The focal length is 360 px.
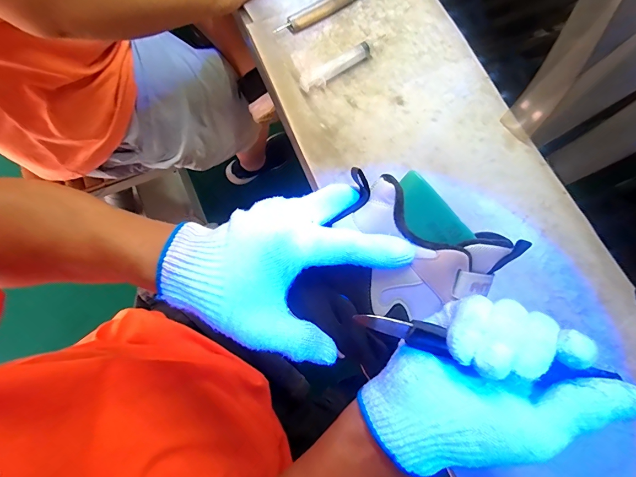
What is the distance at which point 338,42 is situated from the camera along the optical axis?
54.8 cm

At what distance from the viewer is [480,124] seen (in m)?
0.503

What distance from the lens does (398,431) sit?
0.779 feet

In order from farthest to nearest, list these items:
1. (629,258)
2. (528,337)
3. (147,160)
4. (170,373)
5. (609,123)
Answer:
(147,160)
(629,258)
(609,123)
(170,373)
(528,337)

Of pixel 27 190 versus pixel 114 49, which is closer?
pixel 27 190

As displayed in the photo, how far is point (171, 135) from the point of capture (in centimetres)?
69.7

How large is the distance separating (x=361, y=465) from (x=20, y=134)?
0.684 meters

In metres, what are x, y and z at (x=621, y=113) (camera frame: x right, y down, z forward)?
(0.330, -0.135, 0.392)

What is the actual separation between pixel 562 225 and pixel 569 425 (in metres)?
0.321

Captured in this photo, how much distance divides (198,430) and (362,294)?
0.211 metres

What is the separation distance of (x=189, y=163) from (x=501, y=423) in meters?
0.712

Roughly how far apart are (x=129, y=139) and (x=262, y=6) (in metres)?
0.328

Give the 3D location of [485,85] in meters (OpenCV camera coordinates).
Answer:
(0.243, -0.222, 0.524)

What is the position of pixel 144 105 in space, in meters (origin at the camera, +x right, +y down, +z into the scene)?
(-0.312, -0.239, 0.649)

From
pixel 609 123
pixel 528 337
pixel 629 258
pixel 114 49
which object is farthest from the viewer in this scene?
pixel 114 49

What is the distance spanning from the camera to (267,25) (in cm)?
55.0

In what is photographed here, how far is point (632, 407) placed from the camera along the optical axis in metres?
0.205

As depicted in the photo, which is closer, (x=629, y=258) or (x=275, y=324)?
(x=275, y=324)

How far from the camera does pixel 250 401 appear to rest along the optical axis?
452 mm

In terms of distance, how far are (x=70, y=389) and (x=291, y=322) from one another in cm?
17.6

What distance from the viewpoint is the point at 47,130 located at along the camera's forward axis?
58.6 cm

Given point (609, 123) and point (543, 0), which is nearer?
point (609, 123)

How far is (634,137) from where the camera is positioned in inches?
15.20
